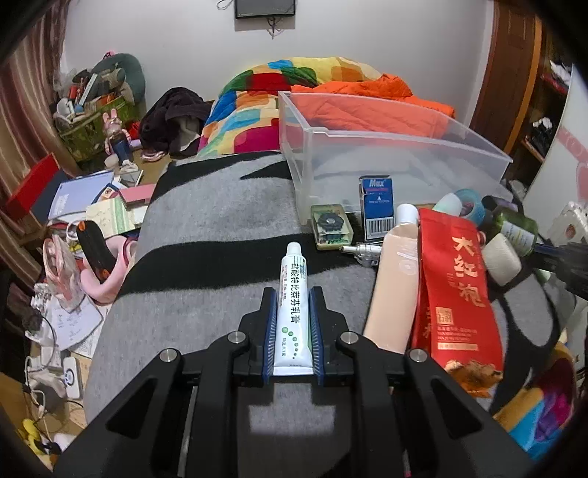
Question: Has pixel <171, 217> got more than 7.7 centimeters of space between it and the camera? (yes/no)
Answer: yes

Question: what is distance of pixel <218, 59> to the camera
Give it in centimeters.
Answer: around 117.4 centimeters

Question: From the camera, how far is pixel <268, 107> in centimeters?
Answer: around 60.8 centimeters

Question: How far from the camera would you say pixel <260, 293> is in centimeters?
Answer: around 13.3 centimeters

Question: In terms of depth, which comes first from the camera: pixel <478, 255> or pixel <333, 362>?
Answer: pixel <333, 362>

